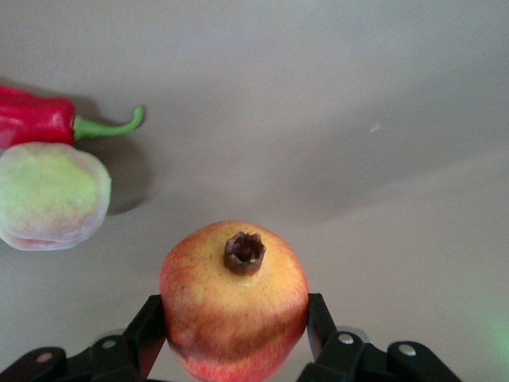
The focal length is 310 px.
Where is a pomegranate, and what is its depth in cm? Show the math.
Pixel: (234, 282)
Edge pixels: (162, 301), (307, 301)
Span in pixels = 307 - 162 = 145 px
Actual span ≈ 6.3 cm
Distance = focal length · actual span / span in pixels = 310 · 6.3 / 145 = 13.5 cm
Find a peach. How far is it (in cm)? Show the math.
Pixel: (56, 186)
Edge pixels: (55, 143), (55, 249)
Span in pixels = 249 - 143 = 106 px
Actual span ≈ 7.2 cm
Distance = focal length · actual span / span in pixels = 310 · 7.2 / 106 = 21.1 cm
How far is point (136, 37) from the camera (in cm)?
21.5
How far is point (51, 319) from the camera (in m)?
0.321
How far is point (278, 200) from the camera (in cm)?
28.0
